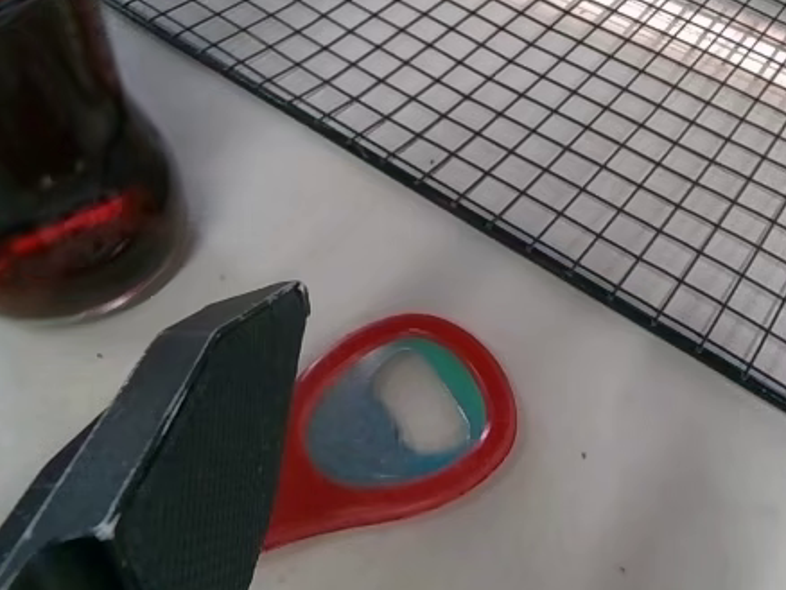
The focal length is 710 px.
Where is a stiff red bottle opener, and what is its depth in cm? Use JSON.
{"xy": [349, 472], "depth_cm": 15.0}
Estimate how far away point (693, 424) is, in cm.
16.8
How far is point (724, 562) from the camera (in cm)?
14.8
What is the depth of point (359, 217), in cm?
19.7
